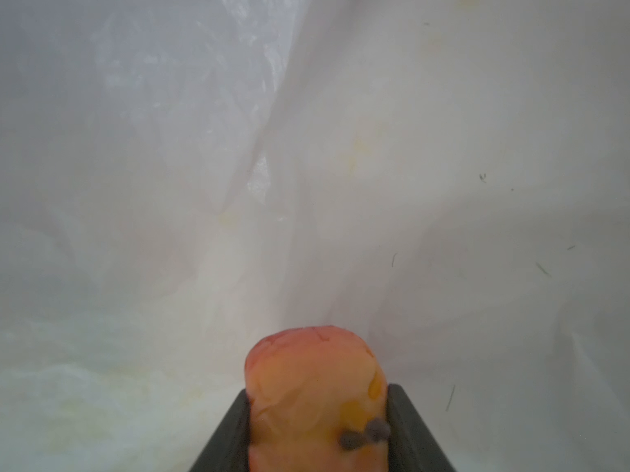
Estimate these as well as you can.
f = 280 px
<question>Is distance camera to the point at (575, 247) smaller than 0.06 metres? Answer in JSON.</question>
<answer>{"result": false}</answer>
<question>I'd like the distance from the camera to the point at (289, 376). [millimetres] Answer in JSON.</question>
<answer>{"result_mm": 74}</answer>
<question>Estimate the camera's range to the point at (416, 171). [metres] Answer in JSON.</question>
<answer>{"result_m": 0.134}</answer>
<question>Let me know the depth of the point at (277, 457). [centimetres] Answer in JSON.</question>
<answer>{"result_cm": 6.9}</answer>
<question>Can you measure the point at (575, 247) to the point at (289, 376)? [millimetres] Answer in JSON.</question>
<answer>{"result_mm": 125}</answer>
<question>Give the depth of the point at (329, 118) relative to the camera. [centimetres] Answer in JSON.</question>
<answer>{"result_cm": 14.7}</answer>
